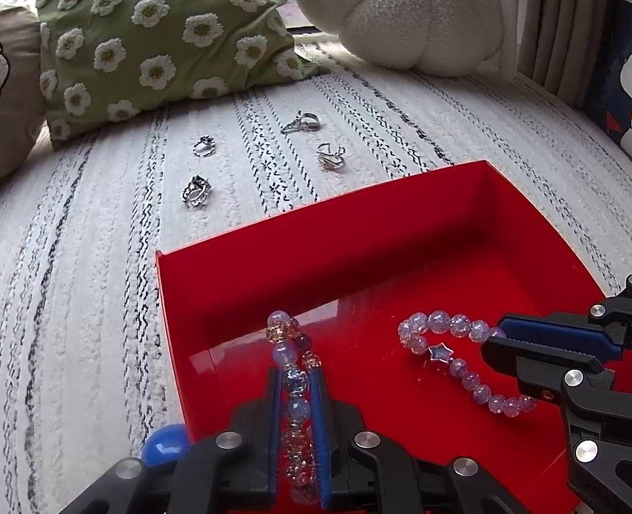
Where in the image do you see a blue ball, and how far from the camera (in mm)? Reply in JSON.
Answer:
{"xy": [165, 444], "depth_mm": 92}

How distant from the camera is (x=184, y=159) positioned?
0.921 ft

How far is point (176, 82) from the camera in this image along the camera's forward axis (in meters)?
0.32

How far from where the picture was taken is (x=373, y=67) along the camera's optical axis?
0.43 metres

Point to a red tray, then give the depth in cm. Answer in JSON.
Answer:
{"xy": [395, 240], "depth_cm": 19.4}

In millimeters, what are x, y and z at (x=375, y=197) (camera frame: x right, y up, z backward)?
(32, 32, -168)

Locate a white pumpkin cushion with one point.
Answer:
(400, 3)

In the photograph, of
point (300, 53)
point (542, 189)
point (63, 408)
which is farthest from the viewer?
point (300, 53)

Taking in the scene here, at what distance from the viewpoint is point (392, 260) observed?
19.6 centimetres

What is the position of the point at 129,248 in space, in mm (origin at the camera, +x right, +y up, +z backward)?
(-139, 10, -215)

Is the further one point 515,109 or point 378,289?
point 515,109

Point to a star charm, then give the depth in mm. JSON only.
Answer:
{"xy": [440, 354], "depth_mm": 155}

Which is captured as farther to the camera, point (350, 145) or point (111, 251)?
point (350, 145)

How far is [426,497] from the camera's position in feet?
0.20

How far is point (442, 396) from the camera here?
0.14 meters

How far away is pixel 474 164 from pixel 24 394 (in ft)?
1.10

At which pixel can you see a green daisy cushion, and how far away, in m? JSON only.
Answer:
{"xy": [162, 29], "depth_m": 0.285}

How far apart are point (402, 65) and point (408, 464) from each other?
0.48m

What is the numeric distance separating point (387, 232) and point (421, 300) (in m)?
0.04

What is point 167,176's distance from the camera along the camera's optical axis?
266 mm

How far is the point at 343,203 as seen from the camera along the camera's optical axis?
6.40 inches

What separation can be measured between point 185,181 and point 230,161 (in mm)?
43

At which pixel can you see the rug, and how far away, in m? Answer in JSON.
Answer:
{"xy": [25, 341], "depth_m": 0.164}
